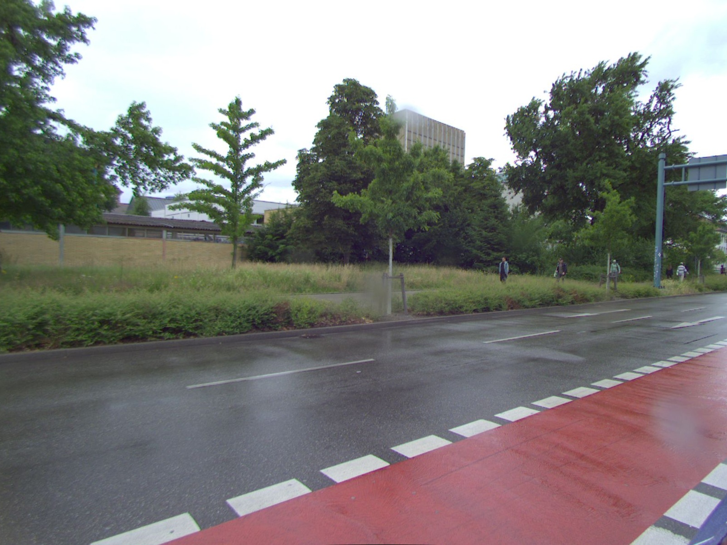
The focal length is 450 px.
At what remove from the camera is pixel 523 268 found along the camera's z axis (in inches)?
1275

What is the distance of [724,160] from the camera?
75.5ft

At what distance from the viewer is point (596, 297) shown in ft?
63.0

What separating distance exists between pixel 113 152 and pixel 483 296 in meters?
14.7

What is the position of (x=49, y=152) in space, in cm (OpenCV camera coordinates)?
(-1129, -415, 1670)

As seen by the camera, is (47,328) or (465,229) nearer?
(47,328)

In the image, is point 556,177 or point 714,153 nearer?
point 714,153

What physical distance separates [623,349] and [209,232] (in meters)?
27.2

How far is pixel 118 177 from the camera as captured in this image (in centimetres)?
1700

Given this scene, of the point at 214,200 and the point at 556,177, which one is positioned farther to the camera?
the point at 556,177

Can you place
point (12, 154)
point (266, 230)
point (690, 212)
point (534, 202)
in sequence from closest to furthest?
point (12, 154), point (266, 230), point (534, 202), point (690, 212)

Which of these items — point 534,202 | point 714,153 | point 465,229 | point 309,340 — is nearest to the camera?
point 309,340

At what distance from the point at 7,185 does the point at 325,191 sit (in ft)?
43.2

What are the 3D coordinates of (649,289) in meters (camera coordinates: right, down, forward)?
(14.67, 0.85, 22.51)

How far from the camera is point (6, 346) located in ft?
24.2

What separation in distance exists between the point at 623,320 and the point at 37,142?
21.9 metres

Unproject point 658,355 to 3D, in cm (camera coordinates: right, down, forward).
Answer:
(530, 143, 789)

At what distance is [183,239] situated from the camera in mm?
29426

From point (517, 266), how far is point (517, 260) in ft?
1.49

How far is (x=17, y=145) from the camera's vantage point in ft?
46.9

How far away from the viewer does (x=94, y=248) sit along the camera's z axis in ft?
85.7

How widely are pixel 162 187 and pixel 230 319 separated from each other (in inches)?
456

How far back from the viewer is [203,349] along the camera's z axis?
9.09 meters
